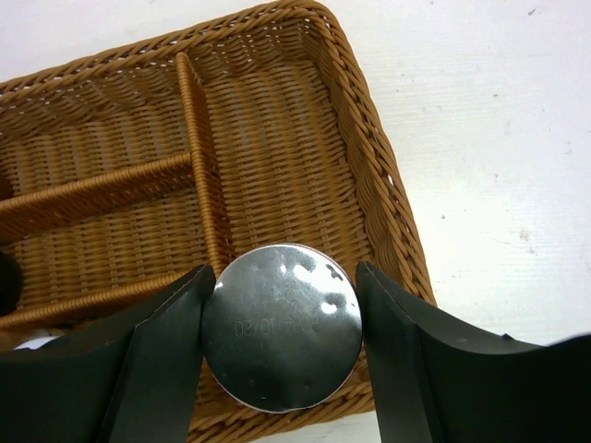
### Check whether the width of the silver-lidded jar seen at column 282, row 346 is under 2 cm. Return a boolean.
false

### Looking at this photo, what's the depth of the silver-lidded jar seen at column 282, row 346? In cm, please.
11.7 cm

